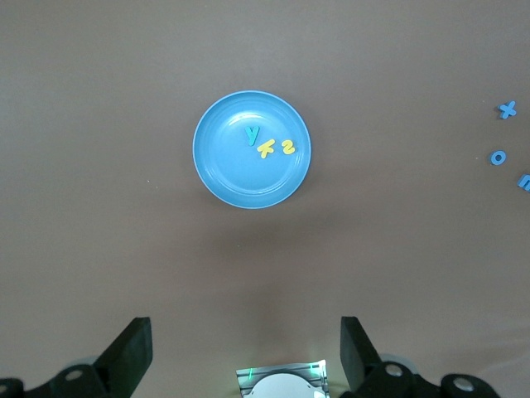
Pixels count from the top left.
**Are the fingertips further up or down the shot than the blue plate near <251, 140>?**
Down.

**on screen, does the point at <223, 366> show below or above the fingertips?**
Below.

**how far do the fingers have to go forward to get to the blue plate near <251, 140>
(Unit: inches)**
Approx. 15.5 in.

